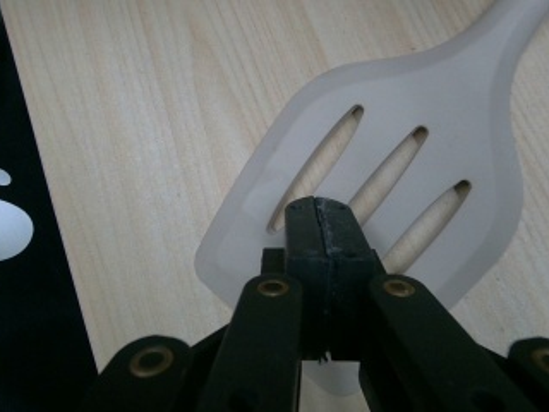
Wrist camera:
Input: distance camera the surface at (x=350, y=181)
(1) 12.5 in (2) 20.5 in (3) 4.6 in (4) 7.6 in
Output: 3
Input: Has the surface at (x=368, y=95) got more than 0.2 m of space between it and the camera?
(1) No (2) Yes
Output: 1
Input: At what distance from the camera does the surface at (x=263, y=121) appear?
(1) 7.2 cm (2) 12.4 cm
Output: 2
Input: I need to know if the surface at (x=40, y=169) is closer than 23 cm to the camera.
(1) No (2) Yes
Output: 2
